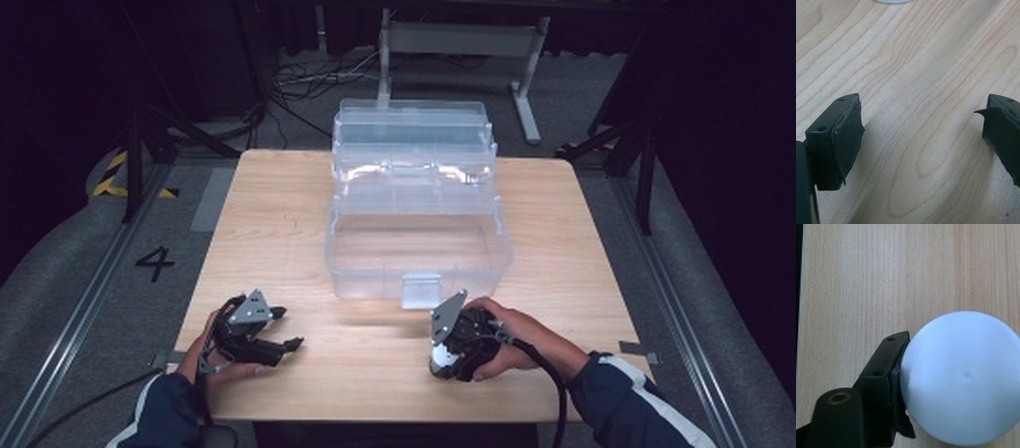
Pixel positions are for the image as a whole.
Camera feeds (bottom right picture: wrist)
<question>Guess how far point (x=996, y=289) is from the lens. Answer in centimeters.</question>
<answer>Its depth is about 12.7 cm.</answer>
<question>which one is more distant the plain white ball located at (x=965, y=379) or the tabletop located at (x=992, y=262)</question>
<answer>That would be the tabletop.</answer>
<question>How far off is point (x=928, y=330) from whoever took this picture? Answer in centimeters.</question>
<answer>About 7.9 cm.</answer>
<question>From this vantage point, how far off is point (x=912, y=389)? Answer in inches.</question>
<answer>3.0 in, roughly.</answer>
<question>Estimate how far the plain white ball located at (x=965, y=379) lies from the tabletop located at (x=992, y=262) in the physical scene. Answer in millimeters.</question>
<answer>Roughly 80 mm in a straight line.</answer>
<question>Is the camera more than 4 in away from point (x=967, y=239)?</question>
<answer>yes</answer>
